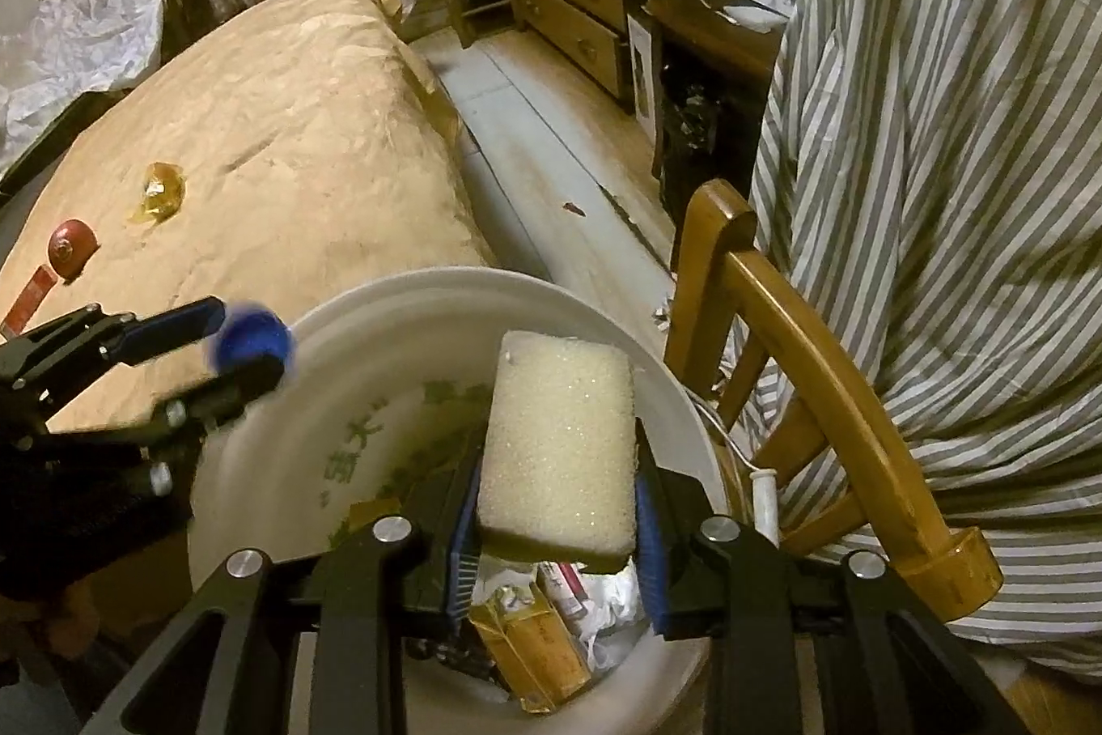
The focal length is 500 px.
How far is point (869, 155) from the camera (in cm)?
41.8
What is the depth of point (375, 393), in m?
0.299
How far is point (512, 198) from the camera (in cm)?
114.1
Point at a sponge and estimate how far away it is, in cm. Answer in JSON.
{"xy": [555, 496], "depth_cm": 9.4}
